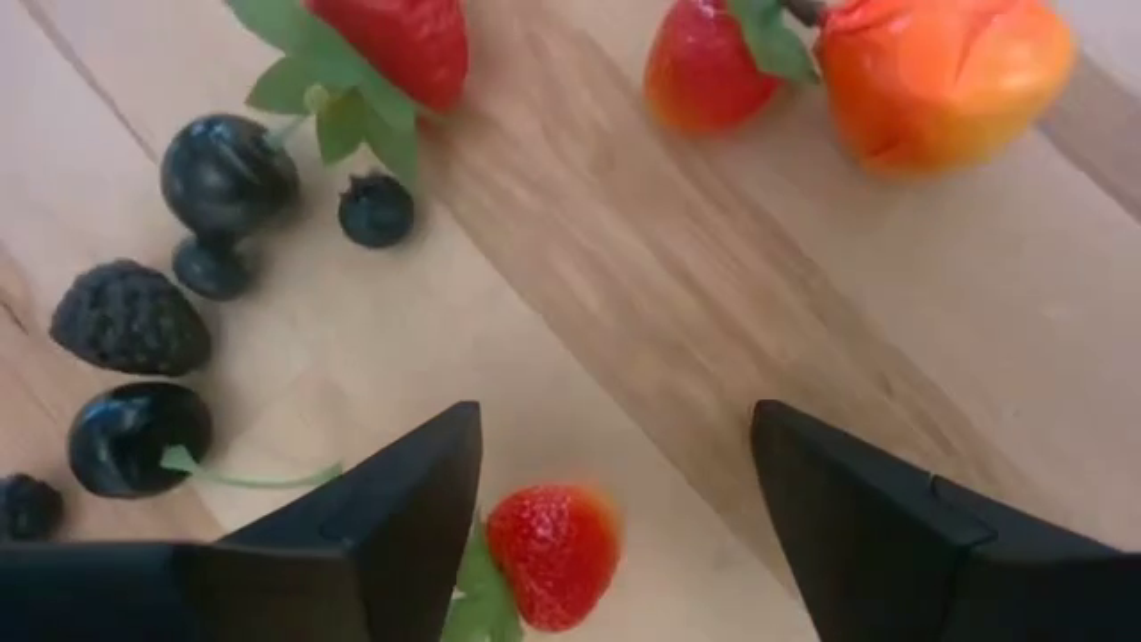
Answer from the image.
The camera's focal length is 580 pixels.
Input: If a plate must go to the right of both the strawberry located at (706, 86) and the dark berry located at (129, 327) in the image, which one must it go beside, the dark berry or the strawberry located at (706, 86)?
Output: the strawberry
Input: If you're looking at the dark berry in the image and want to look at the strawberry located at (706, 86) next, which way do you shift your gaze, left or right?
Output: right
